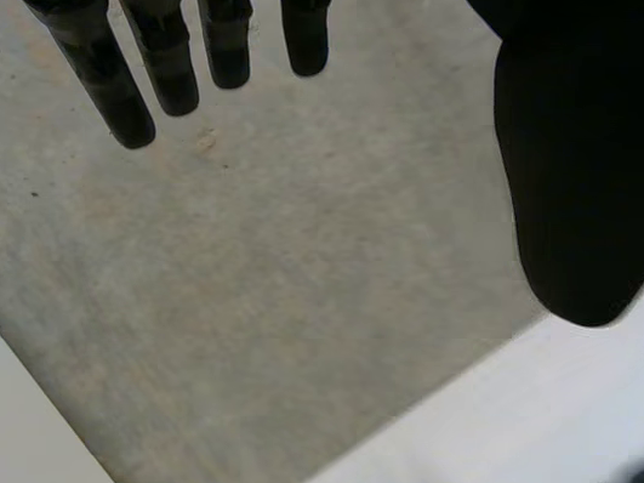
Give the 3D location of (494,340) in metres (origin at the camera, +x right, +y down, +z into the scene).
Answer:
(0.217, 0.125, 0.600)

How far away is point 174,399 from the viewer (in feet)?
1.872

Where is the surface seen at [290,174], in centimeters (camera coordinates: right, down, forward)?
(-3.7, -8.0, 56.4)

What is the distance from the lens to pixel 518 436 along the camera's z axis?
435mm

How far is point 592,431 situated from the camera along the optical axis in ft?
1.289

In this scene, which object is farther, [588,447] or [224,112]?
[224,112]

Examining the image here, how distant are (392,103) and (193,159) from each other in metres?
0.244

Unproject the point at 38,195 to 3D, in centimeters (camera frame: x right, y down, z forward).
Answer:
(-32.6, -5.2, 54.1)

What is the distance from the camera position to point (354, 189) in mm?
572

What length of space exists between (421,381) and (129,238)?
0.395m

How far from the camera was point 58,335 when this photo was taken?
0.554 m

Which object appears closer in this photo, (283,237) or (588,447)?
(588,447)

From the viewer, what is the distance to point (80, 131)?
0.540m

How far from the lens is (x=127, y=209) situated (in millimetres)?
551

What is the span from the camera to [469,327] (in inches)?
23.46

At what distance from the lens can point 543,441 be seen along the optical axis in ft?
1.358

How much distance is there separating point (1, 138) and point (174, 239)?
0.222 m

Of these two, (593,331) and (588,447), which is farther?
(593,331)

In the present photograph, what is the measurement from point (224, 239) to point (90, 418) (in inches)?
10.60

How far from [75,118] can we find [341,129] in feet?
1.000

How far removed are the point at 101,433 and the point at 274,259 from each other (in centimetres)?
29.7
